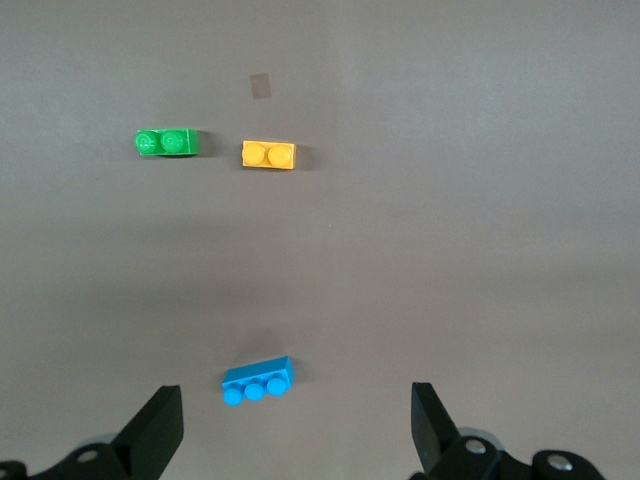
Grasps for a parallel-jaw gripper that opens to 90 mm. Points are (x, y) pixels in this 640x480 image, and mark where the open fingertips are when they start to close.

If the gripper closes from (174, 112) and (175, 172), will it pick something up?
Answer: Yes

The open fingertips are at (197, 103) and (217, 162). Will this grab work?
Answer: No

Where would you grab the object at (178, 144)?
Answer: [[166, 122], [170, 163]]

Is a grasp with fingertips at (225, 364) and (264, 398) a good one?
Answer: Yes

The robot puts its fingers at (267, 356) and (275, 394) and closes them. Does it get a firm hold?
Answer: Yes

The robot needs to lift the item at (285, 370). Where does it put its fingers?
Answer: [[246, 358], [268, 398]]

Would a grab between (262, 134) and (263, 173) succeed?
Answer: Yes

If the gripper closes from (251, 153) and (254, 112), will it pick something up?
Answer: No

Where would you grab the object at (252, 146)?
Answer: [[269, 175], [271, 135]]

